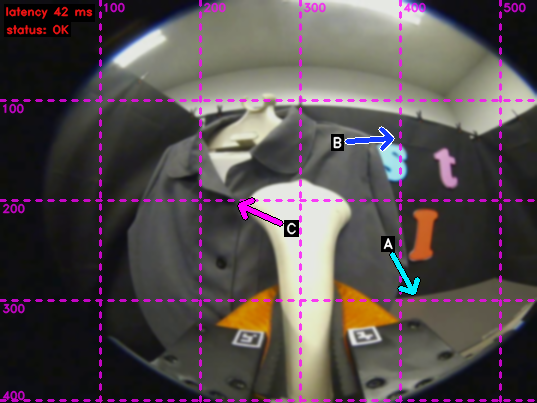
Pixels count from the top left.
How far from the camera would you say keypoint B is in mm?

About 881 mm from the camera.

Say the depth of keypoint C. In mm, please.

Somewhere near 242 mm.

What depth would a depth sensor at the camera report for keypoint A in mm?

About 665 mm from the camera.

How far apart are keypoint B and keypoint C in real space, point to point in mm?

1101 mm or so.

